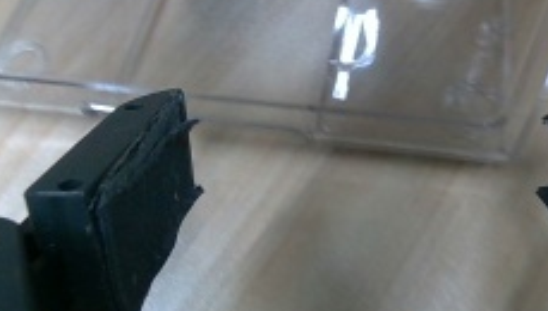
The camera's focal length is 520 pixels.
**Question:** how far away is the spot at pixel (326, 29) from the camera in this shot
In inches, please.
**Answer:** Roughly 6 in.

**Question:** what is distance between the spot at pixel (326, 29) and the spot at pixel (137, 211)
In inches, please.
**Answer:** Around 3 in, point to point.

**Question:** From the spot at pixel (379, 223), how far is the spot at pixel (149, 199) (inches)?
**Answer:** I'd say 2 in.

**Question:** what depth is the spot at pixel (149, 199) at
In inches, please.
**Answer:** 3 in or so.

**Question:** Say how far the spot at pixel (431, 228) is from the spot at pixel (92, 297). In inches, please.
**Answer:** The distance is about 3 in.

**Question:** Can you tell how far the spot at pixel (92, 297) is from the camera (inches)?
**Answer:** Around 3 in.

